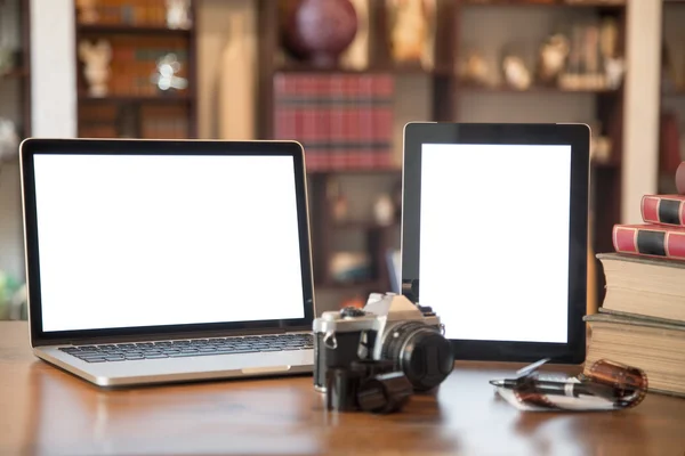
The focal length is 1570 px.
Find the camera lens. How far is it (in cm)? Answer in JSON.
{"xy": [419, 353], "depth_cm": 144.1}
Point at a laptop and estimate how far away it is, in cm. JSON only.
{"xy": [167, 258], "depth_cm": 163.5}
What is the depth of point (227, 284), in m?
1.646
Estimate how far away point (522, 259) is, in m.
1.607
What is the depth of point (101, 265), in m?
1.610
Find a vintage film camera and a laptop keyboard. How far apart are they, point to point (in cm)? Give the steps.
Vintage film camera: at (381, 344), depth ≈ 145.0 cm
Laptop keyboard: at (190, 348), depth ≈ 158.6 cm
Difference in the image plane ≈ 19.1 cm
Depth difference = 158.6 − 145.0 = 13.6 cm
Total distance = √(difference in the image plane² + depth difference²) = √(19.1² + 13.6²) = 23.4 cm
